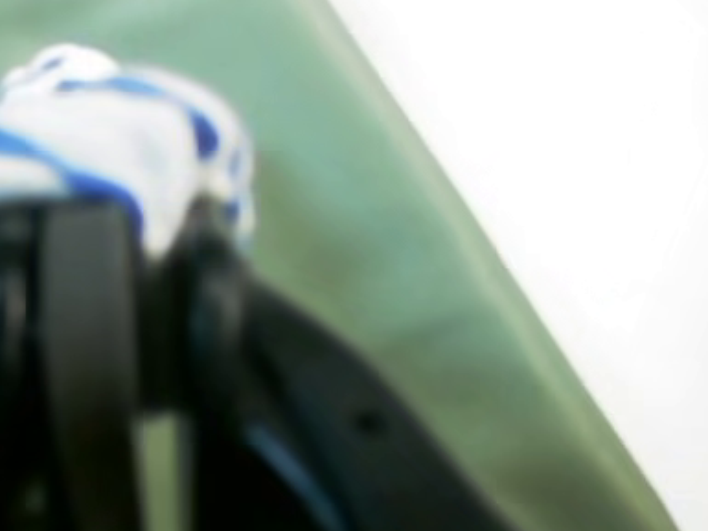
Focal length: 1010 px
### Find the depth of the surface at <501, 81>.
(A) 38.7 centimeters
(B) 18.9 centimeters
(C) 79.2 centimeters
A

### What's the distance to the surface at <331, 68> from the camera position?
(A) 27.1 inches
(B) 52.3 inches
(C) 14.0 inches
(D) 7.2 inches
C

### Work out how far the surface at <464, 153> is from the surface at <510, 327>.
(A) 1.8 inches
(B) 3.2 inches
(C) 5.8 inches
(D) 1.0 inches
B

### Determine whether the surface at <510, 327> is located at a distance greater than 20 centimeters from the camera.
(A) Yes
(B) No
A

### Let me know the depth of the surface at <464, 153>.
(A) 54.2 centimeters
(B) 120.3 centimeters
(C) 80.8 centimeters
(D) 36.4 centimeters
D

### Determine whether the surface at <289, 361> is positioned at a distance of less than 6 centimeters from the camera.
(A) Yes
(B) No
B

